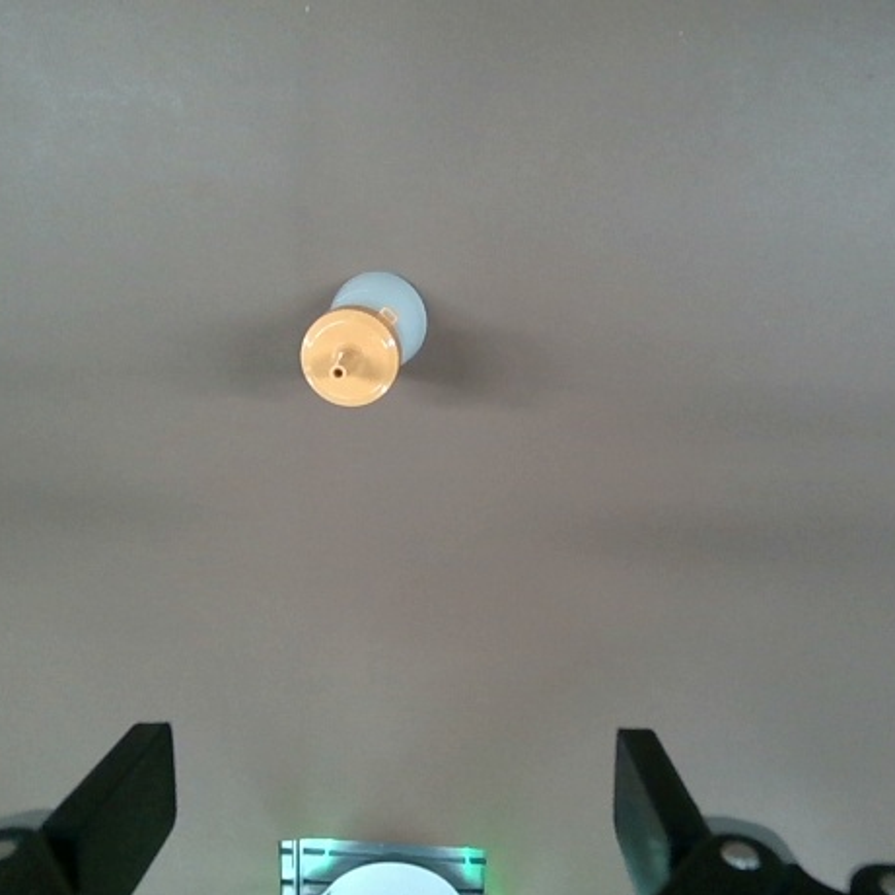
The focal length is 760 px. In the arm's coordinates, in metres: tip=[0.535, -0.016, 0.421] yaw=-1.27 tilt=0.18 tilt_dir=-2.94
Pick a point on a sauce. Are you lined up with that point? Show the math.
Sauce: pixel (351, 355)
Spot straight below the gripper: (439, 386)
Error right in the picture ≈ -0.043 m
Error up in the picture ≈ 0.048 m
Picture right, in the arm's axes = (cos(yaw), sin(yaw)) = (cos(-1.27), sin(-1.27)) = (0.296, -0.955)
Picture up, in the arm's axes = (-sin(yaw), cos(yaw)) = (0.955, 0.296)
Move = error right × picture right + error up × picture up = -0.043 × (0.296, -0.955) + 0.048 × (0.955, 0.296) = (0.033, 0.055) m
Target = tip + move = (0.535, -0.016) + (0.033, 0.055) = (0.568, 0.039) m
Distance to move = √(0.033² + 0.055²) = 0.064 m
Lined up (within 0.02 m)? 0.064 ≥ 0.02, so no
